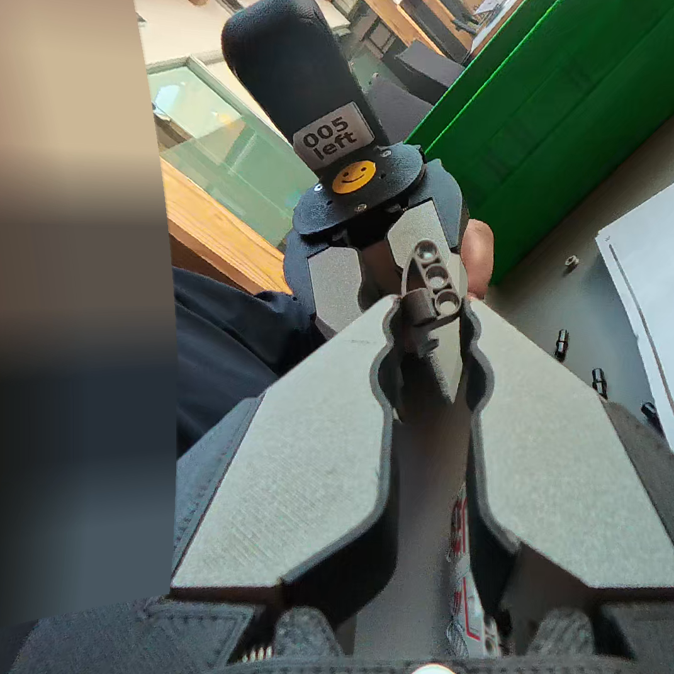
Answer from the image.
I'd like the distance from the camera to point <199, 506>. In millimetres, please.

79 mm

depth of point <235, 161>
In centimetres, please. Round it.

446 cm

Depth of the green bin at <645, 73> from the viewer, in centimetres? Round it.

28 cm

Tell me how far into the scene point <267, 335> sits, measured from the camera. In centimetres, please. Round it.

45 cm

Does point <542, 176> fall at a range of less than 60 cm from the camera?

yep

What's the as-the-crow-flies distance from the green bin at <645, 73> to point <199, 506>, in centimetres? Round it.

35 cm

